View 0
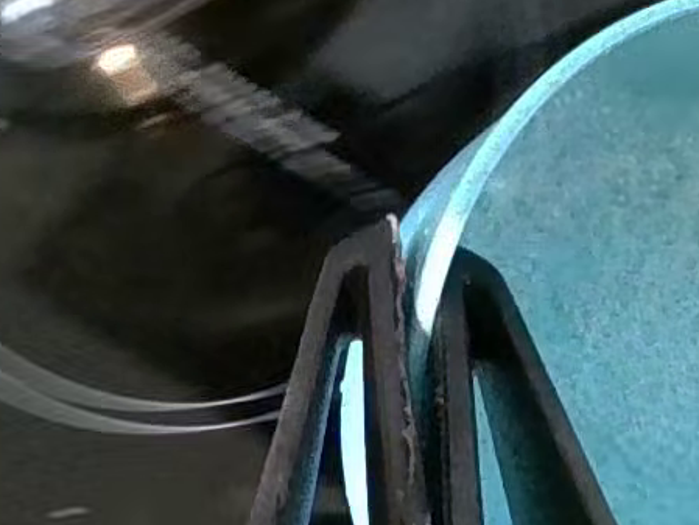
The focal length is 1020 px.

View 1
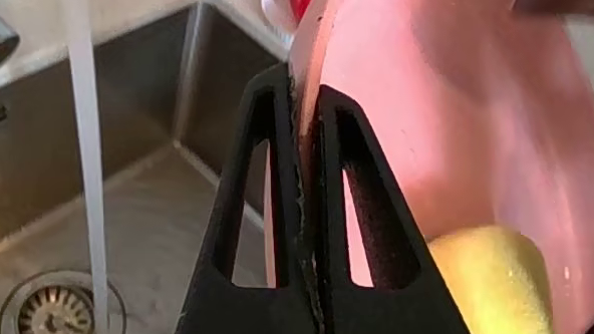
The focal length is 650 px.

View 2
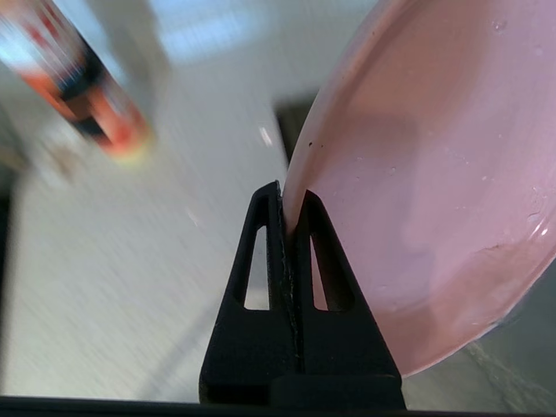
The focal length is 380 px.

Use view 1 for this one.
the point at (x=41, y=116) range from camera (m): 0.588
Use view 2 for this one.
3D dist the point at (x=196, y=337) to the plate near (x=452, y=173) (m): 0.223
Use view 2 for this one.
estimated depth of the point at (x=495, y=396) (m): 0.285
